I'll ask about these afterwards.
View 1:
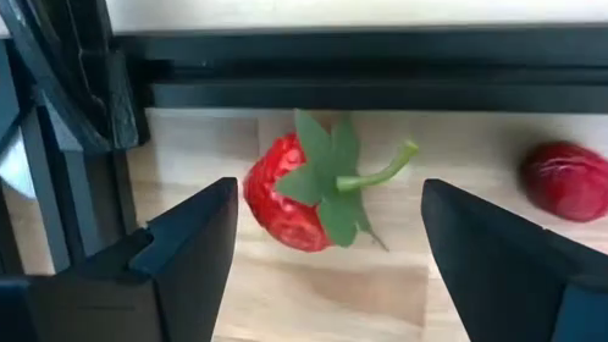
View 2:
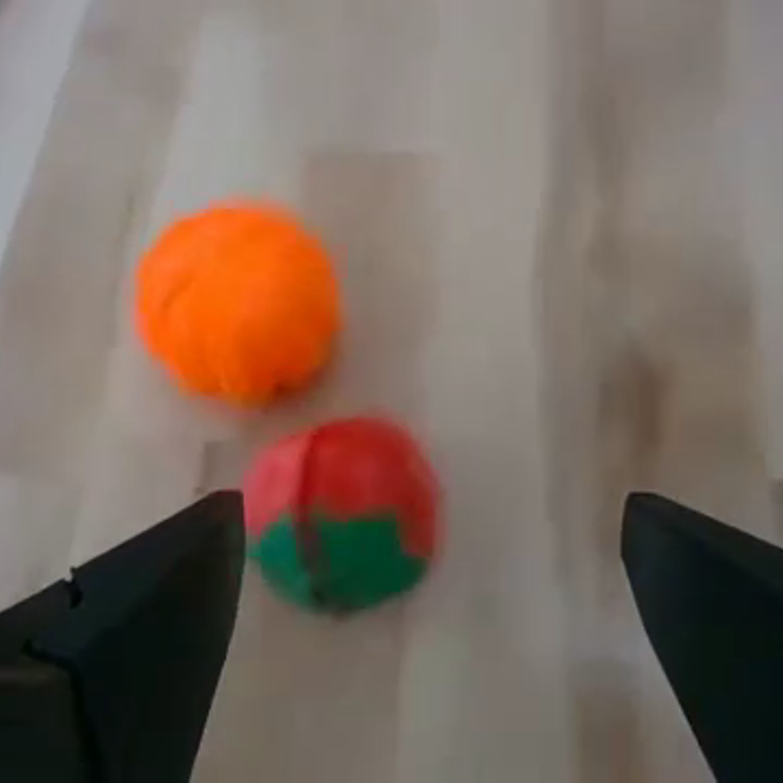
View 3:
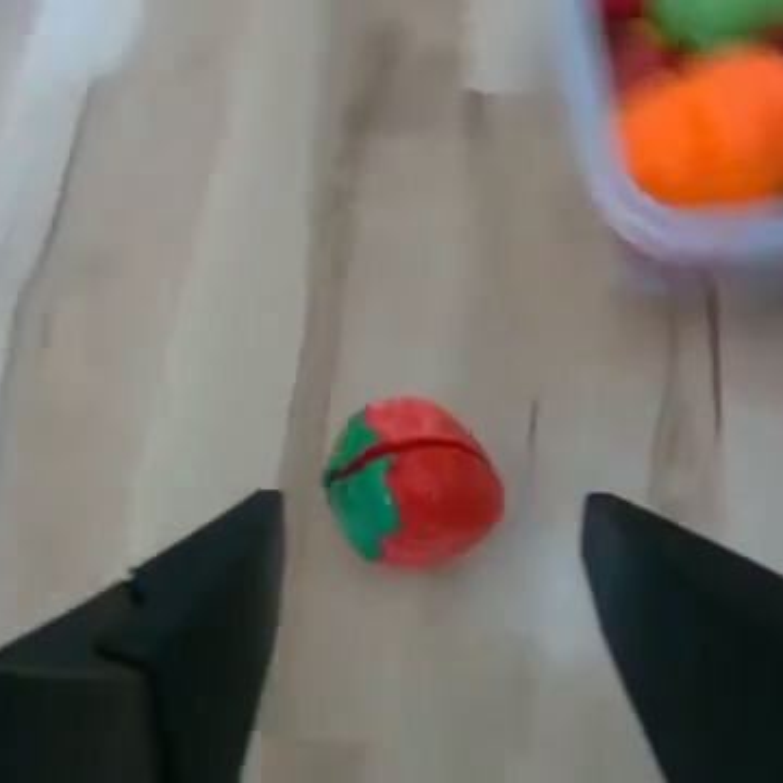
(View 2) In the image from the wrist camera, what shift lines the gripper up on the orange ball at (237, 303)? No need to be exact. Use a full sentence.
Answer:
In the wrist camera view, aligning the jaws with the orange ball at (237, 303) takes a move of 0.04 m left and 0.02 m up.
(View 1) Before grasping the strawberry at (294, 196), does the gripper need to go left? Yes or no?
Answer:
yes
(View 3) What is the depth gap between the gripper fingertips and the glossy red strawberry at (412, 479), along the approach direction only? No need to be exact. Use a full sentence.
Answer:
Moving straight along its axis, the tool tip reaches the level of the glossy red strawberry at (412, 479) after 0.06 m.
